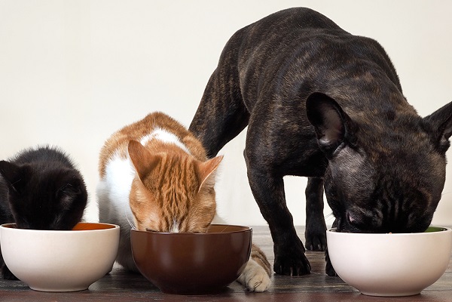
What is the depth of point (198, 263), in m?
1.30
